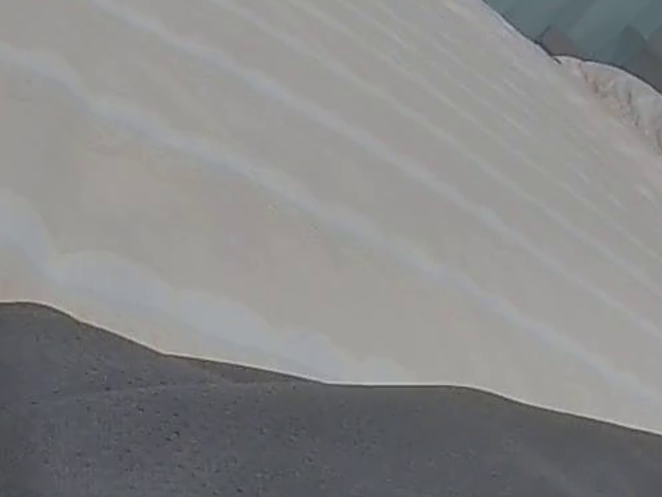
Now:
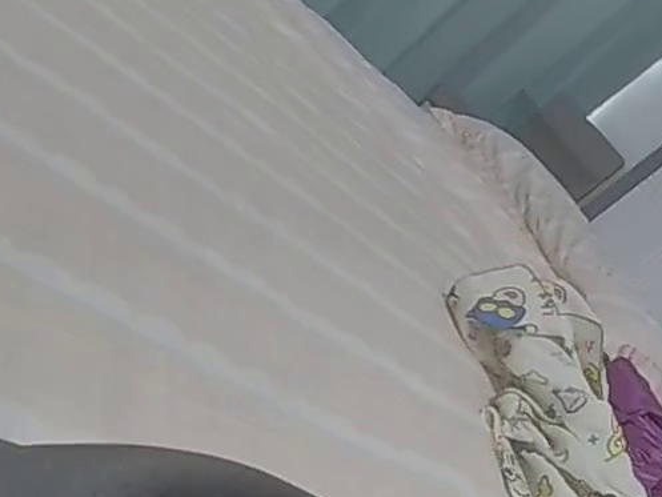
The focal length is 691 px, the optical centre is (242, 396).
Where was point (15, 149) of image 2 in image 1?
[463, 207]
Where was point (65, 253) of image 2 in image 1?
[540, 306]
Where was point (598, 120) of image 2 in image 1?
out of view
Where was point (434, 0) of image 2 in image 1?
out of view
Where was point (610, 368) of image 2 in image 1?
out of view
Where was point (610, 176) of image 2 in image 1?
out of view
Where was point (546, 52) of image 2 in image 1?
out of view
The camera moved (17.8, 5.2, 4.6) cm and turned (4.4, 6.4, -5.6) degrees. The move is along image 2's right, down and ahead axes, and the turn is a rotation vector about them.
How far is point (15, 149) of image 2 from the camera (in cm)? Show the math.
In image 1: (463, 207)
Lens distortion: too large to triangulate
Estimated depth ≈ 28.8 cm
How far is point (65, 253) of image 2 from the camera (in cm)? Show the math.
In image 1: (540, 306)
Lens distortion: too large to triangulate
Estimated depth ≈ 27.4 cm
